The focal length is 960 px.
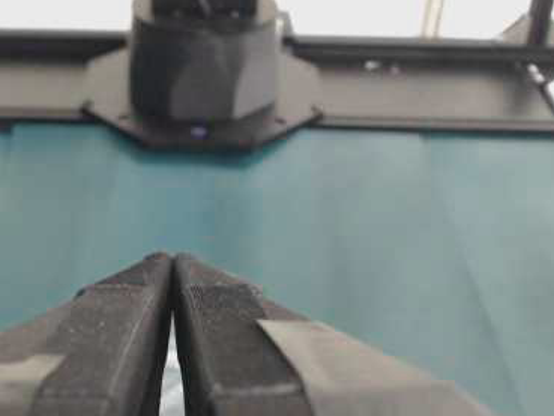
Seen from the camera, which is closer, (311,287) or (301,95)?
(311,287)

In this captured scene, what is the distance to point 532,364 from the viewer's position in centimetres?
58.5

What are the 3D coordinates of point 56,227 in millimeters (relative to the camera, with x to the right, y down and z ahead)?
(-160, 14, 684)

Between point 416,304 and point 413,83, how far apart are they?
379 mm

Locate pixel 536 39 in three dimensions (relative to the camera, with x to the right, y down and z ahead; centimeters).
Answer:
(27.1, -17.6, 103.0)

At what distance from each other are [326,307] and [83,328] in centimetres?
52.4

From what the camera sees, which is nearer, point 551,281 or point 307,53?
point 551,281

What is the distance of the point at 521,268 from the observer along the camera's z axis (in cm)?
67.6

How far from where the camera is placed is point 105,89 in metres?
0.861

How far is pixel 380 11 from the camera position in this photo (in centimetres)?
159.0

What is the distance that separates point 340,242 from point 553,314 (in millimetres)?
151

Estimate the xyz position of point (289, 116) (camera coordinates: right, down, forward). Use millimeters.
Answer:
(10, -79, 836)

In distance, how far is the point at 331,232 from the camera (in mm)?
700

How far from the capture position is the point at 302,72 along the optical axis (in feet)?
3.030

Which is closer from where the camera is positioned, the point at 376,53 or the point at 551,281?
the point at 551,281

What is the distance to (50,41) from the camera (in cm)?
96.8

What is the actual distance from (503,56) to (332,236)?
16.25 inches

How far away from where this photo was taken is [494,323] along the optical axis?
61.8cm

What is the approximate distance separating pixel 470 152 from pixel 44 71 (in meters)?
0.413

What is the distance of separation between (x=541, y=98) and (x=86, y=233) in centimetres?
48.5

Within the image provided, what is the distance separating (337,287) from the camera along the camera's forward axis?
0.640 m
